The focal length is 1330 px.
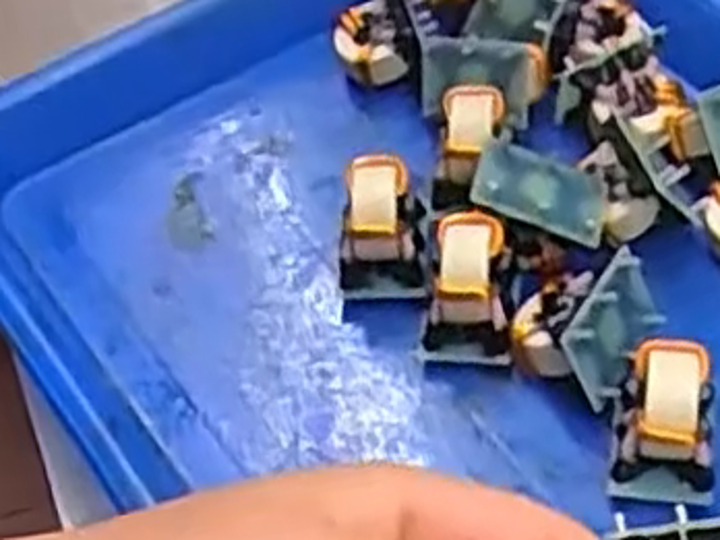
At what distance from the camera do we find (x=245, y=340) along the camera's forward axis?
0.396 m

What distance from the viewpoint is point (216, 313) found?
40.5 cm

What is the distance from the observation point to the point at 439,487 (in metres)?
0.259

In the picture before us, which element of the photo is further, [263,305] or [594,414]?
[263,305]

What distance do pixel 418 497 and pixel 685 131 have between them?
196mm

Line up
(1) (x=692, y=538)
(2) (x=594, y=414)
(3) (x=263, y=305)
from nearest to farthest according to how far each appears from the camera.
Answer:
(1) (x=692, y=538) < (2) (x=594, y=414) < (3) (x=263, y=305)

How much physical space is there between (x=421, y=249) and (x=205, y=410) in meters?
0.079

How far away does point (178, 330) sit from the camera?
1.320 feet

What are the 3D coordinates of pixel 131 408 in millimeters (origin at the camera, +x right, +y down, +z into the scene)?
(-64, 39, 375)

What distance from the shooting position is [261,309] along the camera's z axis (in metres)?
0.404

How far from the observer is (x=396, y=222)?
386 mm

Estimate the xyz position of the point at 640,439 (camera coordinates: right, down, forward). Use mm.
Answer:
(71, 43, 334)

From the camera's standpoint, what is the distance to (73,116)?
0.445m

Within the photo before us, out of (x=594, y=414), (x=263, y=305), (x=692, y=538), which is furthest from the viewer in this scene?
(x=263, y=305)

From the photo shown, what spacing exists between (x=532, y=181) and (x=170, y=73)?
140 millimetres

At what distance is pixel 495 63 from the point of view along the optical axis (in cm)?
42.0

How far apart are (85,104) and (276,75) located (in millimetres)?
70

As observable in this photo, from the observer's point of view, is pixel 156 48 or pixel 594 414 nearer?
pixel 594 414

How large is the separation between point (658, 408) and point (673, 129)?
11.8 centimetres

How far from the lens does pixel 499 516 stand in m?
0.255

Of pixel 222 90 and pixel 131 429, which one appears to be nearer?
pixel 131 429

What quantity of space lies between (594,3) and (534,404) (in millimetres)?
148

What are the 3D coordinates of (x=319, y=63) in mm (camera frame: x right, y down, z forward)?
(-14, -73, 477)
